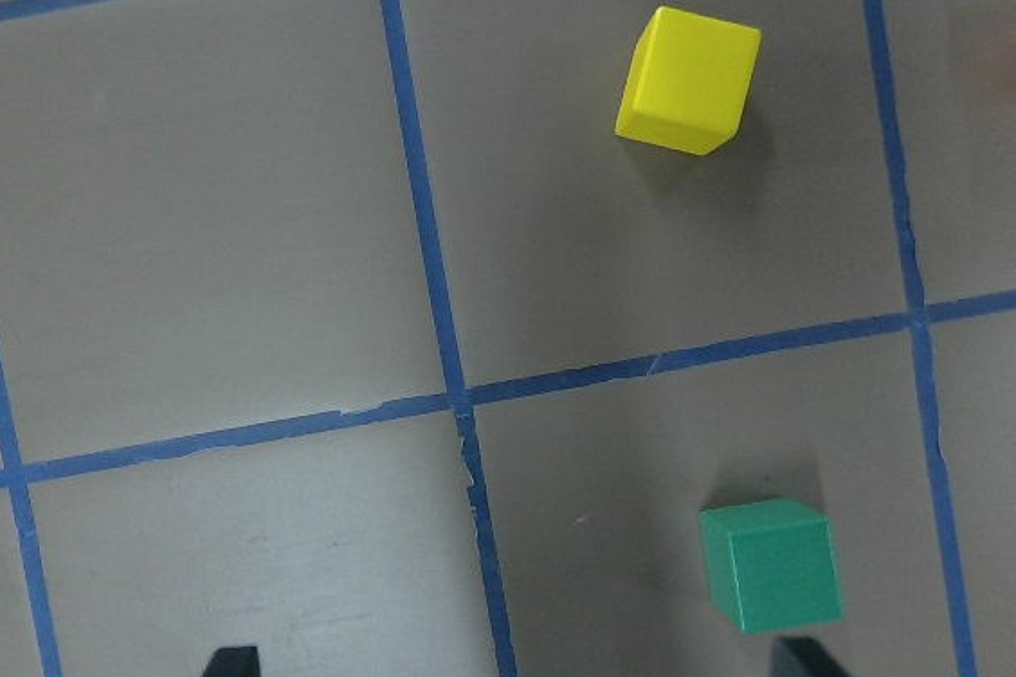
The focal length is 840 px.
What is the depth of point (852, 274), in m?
0.429
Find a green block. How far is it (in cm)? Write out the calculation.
Position in the image: (770, 555)
Opposite edges: (706, 574), (835, 555)
Size in the image = √((835 − 706)² + (574 − 555)²) = 130 px
Actual size ≈ 6.3 cm
Distance = focal length × actual size / size in the image = 840 × 6.3 / 130 = 40.7 cm
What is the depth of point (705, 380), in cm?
43.2
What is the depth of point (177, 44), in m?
0.428
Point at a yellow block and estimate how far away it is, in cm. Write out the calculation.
Position in the image: (694, 60)
Opposite edges: (671, 147), (704, 16)
Size in the image = √((704 − 671)² + (147 − 16)²) = 135 px
Actual size ≈ 6.1 cm
Distance = focal length × actual size / size in the image = 840 × 6.1 / 135 = 38.0 cm
